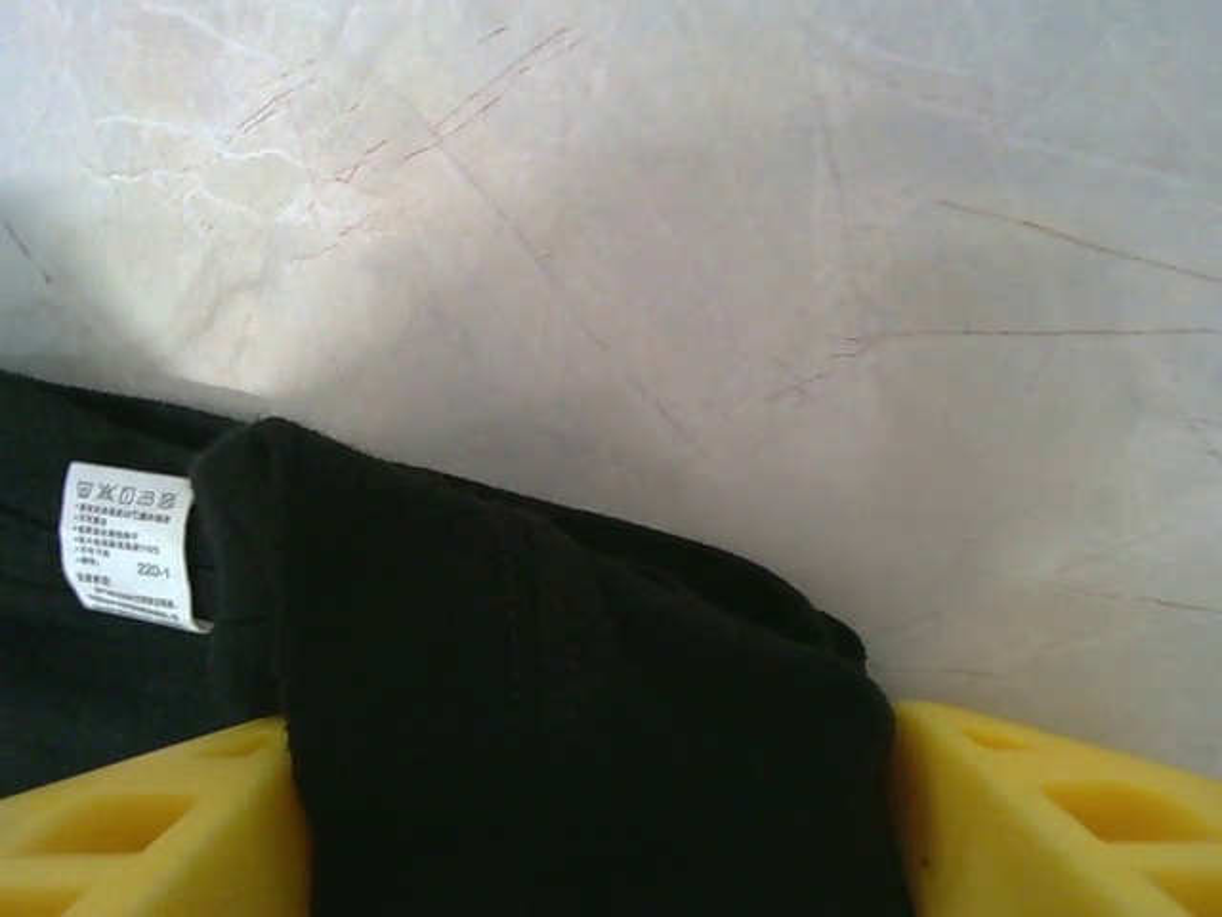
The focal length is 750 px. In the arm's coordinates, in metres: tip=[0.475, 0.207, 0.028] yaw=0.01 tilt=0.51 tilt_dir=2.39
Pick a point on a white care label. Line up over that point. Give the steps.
White care label: at (132, 545)
Spot straight below the gripper: (614, 744)
Gap right in the picture ≈ -0.086 m
Gap up in the picture ≈ 0.019 m
Picture right, in the arm's axes = (cos(yaw), sin(yaw)) = (cos(0.01), sin(0.01)) = (1.000, 0.010)
Picture up, in the arm's axes = (-sin(yaw), cos(yaw)) = (-0.010, 1.000)
Move = gap right × picture right + gap up × picture up = -0.086 × (1.000, 0.010) + 0.019 × (-0.010, 1.000) = (-0.086, 0.018) m
New position = tip + move = (0.475, 0.207) + (-0.086, 0.018) = (0.389, 0.225) m
Distance to move = √((-0.086)² + 0.018²) = 0.088 m
Lined up before the move (within 0.02 m)? 0.088 ≥ 0.02, so no
